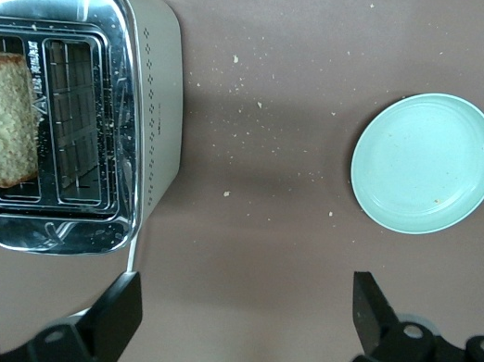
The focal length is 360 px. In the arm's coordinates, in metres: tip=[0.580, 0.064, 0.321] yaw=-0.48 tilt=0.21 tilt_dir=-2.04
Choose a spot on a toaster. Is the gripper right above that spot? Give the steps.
Toaster: pixel (97, 40)
Going straight down, the gripper lands at: (262, 118)
Offset right in the picture ~ -0.119 m
Offset up in the picture ~ 0.107 m
Picture right, in the arm's axes = (cos(yaw), sin(yaw)) = (cos(-0.48), sin(-0.48)) = (0.887, -0.462)
Picture up, in the arm's axes = (-sin(yaw), cos(yaw)) = (0.462, 0.887)
Move = offset right * picture right + offset up * picture up = -0.119 * (0.887, -0.462) + 0.107 * (0.462, 0.887) = (-0.056, 0.150) m
Target = tip + move = (0.580, 0.064) + (-0.056, 0.150) = (0.524, 0.214) m
Length of the move = sqrt((-0.056)**2 + 0.150**2) = 0.160 m
Lined up (within 0.02 m)? 0.160 >= 0.02, so no
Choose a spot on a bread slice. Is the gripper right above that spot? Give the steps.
Bread slice: pixel (3, 112)
Going straight down, the gripper lands at: (262, 118)
Offset right in the picture ~ -0.199 m
Offset up in the picture ~ 0.054 m
Picture right, in the arm's axes = (cos(yaw), sin(yaw)) = (cos(-0.48), sin(-0.48)) = (0.887, -0.462)
Picture up, in the arm's axes = (-sin(yaw), cos(yaw)) = (0.462, 0.887)
Move = offset right * picture right + offset up * picture up = -0.199 * (0.887, -0.462) + 0.054 * (0.462, 0.887) = (-0.152, 0.140) m
Target = tip + move = (0.580, 0.064) + (-0.152, 0.140) = (0.428, 0.204) m
Length of the move = sqrt((-0.152)**2 + 0.140**2) = 0.207 m
Lined up (within 0.02 m)? 0.207 >= 0.02, so no
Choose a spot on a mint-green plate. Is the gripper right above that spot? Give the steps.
Mint-green plate: pixel (426, 158)
Going straight down, the gripper lands at: (262, 118)
Offset right in the picture ~ 0.225 m
Offset up in the picture ~ -0.062 m
Picture right, in the arm's axes = (cos(yaw), sin(yaw)) = (cos(-0.48), sin(-0.48)) = (0.887, -0.462)
Picture up, in the arm's axes = (-sin(yaw), cos(yaw)) = (0.462, 0.887)
Move = offset right * picture right + offset up * picture up = 0.225 * (0.887, -0.462) + (-0.062) * (0.462, 0.887) = (0.171, -0.159) m
Target = tip + move = (0.580, 0.064) + (0.171, -0.159) = (0.751, -0.095) m
Length of the move = sqrt(0.171**2 + (-0.159)**2) = 0.233 m
Lined up (within 0.02 m)? 0.233 >= 0.02, so no
